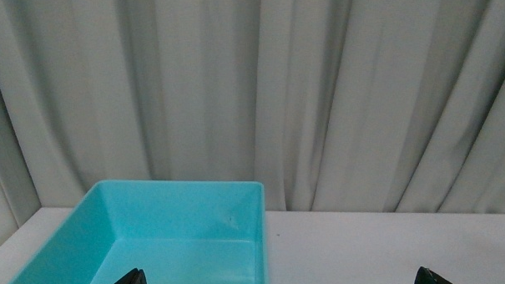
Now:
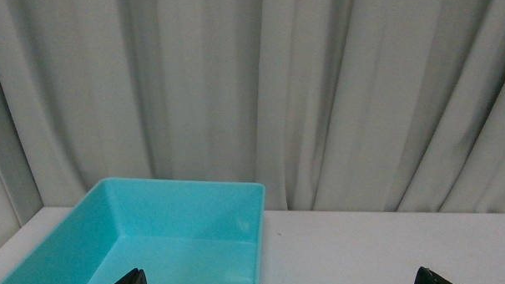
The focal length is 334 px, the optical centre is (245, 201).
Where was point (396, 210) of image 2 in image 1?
[395, 210]
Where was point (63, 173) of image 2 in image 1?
[61, 174]
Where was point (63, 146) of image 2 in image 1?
[61, 147]
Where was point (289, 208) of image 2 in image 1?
[287, 209]
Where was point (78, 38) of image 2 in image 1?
[75, 39]
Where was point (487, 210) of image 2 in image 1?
[485, 210]
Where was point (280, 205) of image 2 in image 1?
[279, 206]
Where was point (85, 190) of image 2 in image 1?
[83, 191]
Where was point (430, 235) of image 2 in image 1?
[429, 234]
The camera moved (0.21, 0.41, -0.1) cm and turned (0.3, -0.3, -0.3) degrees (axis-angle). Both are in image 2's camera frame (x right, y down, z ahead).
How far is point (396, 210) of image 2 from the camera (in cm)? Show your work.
Same point in image 1: (395, 210)
Lens distortion: small
With the camera's turn undone = (395, 210) rotated by (-0.3, 0.3, 0.3) degrees = (397, 213)
Parallax in y = 213 - 210 = 3 px, too small to triangulate
Depth by eye ~ 61.0 cm
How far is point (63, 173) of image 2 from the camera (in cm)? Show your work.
Same point in image 1: (61, 174)
Lens distortion: small
With the camera's turn undone = (61, 174) rotated by (-0.3, 0.3, 0.3) degrees = (63, 175)
Parallax in y = 175 - 173 = 2 px, too small to triangulate
Depth by eye ~ 56.8 cm
